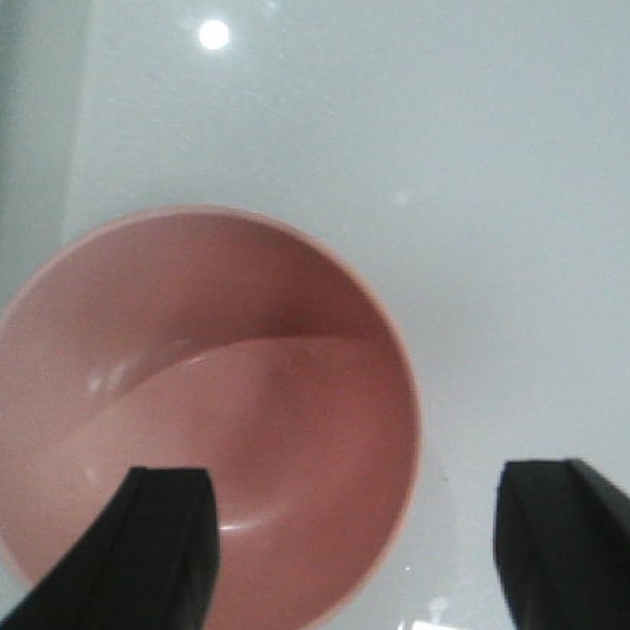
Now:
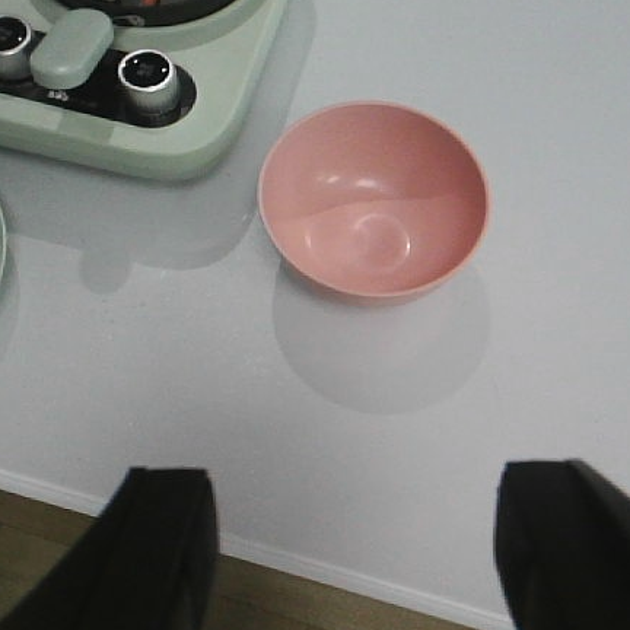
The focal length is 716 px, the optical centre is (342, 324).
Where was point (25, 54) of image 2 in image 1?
out of view
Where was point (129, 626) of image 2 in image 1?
on the gripper
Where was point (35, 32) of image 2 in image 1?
out of view
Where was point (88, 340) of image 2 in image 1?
out of view
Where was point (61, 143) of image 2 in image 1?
out of view
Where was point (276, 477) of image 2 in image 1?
out of view
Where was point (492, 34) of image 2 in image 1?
out of view
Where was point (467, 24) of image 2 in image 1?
out of view
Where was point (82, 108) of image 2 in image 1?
out of view
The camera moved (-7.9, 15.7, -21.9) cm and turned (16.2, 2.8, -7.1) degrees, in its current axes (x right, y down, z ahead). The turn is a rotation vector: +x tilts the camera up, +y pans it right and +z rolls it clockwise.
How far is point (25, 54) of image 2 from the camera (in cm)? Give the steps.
In image 1: out of view, so can't triangulate
Depth: about 41.3 cm
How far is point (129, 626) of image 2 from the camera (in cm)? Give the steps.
In image 1: it moves with the camera, so can't triangulate
Depth: about 7.8 cm
